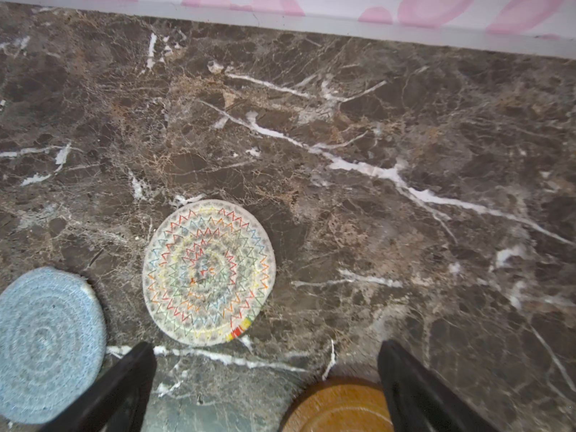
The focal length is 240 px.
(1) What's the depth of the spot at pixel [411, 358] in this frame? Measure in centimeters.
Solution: About 8.5 cm.
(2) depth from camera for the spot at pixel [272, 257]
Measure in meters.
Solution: Close to 0.188 m.
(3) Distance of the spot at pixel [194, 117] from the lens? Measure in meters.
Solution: Looks like 0.219 m.
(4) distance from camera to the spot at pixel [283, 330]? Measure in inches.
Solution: Roughly 7.2 in.
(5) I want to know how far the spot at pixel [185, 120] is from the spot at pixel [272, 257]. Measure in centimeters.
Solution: I'd say 14.5 cm.
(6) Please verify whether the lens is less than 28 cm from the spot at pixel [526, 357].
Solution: yep
